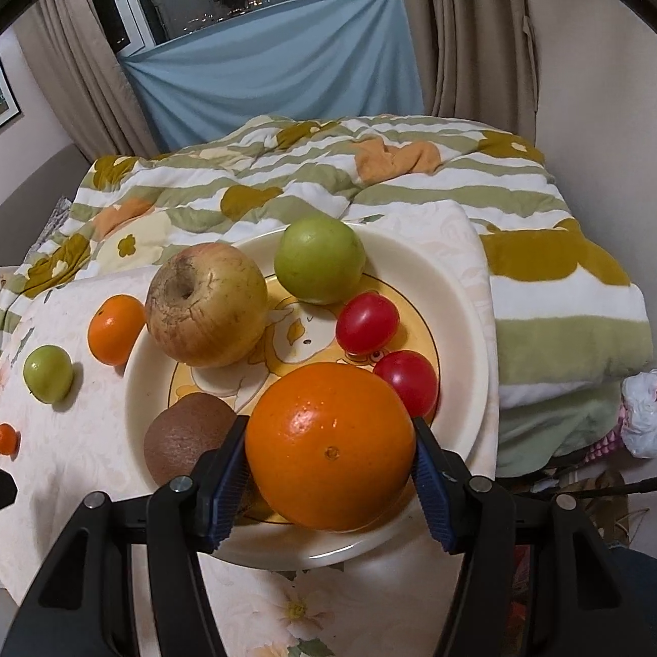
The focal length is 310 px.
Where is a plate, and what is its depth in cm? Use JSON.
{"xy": [441, 325], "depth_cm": 15.7}
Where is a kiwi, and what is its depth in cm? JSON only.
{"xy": [196, 423], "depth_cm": 12.3}
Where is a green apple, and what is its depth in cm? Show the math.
Pixel: (320, 259)
Edge pixels: (307, 302), (332, 218)
Size in pixels = sqrt((332 - 307)^2 + (302 - 218)^2) = 88 px
Actual size: about 4.9 cm
Distance = focal length * actual size / size in pixels = 310 * 4.9 / 88 = 17.3 cm
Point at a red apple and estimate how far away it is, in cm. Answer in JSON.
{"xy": [207, 297], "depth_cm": 14.0}
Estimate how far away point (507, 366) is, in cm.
30.2
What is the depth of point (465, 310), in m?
0.14
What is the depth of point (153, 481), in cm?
12.6
